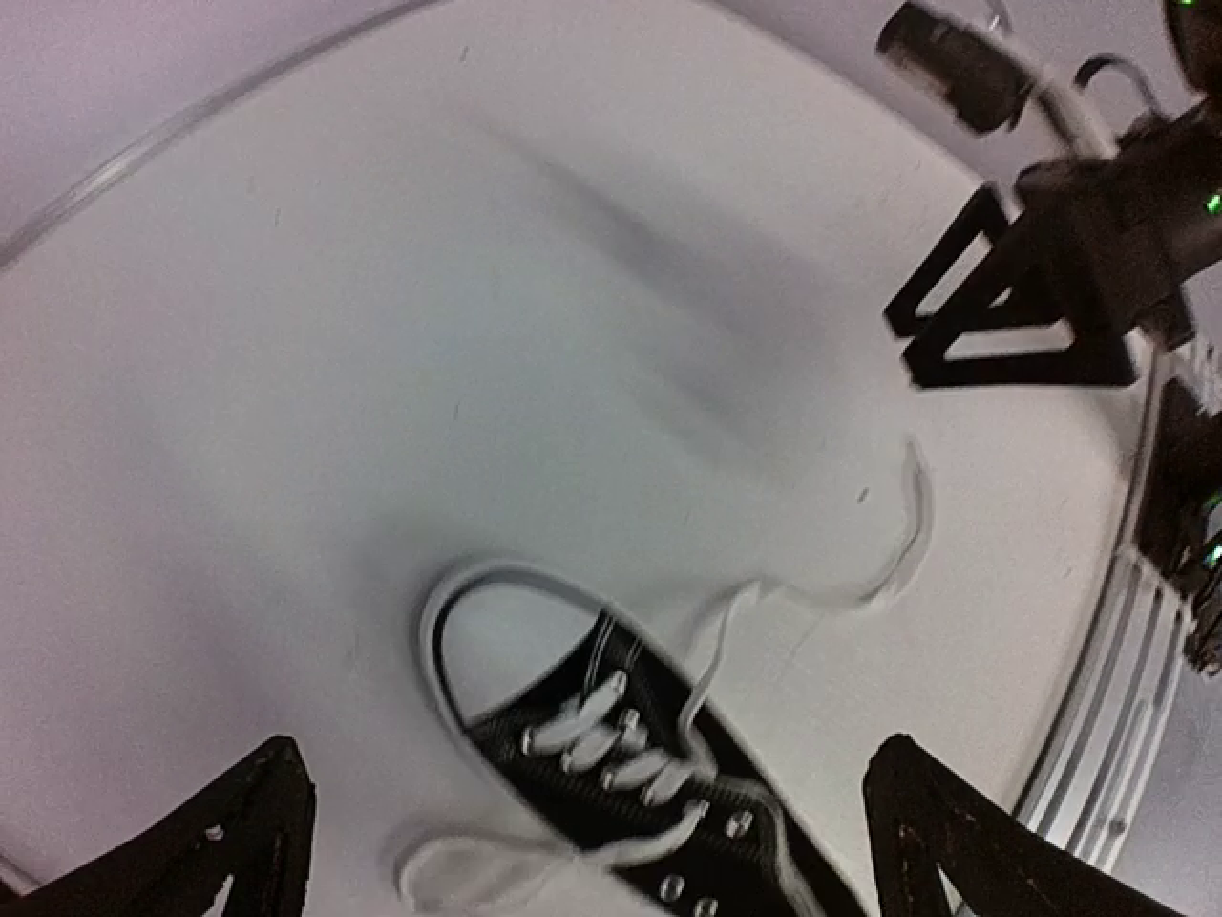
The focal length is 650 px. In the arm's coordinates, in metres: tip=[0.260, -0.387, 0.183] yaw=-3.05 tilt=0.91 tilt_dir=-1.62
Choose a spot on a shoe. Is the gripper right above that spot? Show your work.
Shoe: at (562, 698)
Where the gripper would land: (528, 753)
Error right in the picture ≈ 0.012 m
Error up in the picture ≈ 0.022 m
Picture right, in the arm's axes = (cos(yaw), sin(yaw)) = (cos(-3.05), sin(-3.05)) = (-0.996, -0.091)
Picture up, in the arm's axes = (-sin(yaw), cos(yaw)) = (0.091, -0.996)
Move = error right × picture right + error up × picture up = 0.012 × (-0.996, -0.091) + 0.022 × (0.091, -0.996) = (-0.010, -0.023) m
Target = tip + move = (0.260, -0.387) + (-0.010, -0.023) = (0.250, -0.410) m
Distance to move = √((-0.010)² + (-0.023)²) = 0.025 m
Lined up (within 0.02 m)? 0.025 ≥ 0.02, so no
